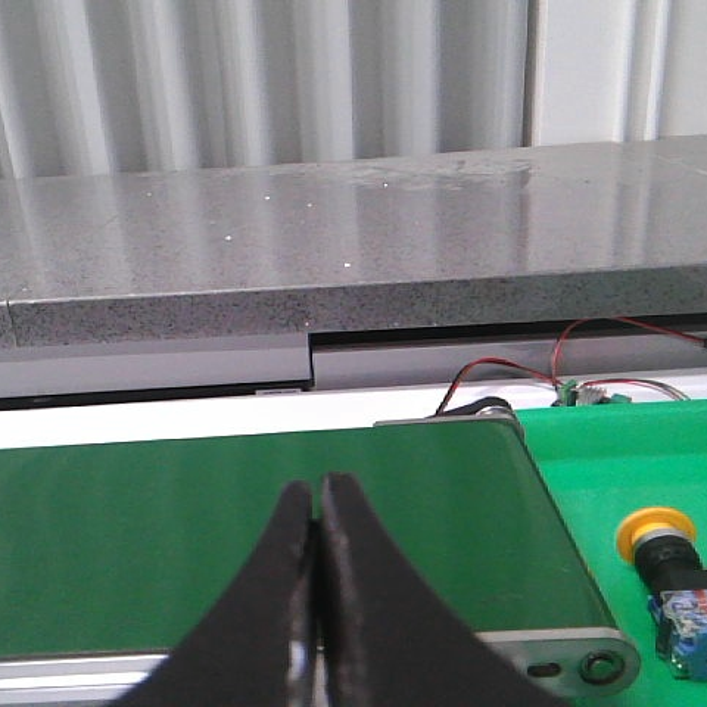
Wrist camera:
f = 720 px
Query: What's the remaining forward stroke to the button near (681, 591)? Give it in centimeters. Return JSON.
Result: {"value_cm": 16.9}
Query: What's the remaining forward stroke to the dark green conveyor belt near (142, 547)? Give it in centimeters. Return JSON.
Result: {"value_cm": 16.8}
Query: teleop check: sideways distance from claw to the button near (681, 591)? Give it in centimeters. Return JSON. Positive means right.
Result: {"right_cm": 16.0}
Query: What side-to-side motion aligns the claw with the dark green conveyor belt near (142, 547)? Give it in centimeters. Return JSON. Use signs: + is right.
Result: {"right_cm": -7.9}
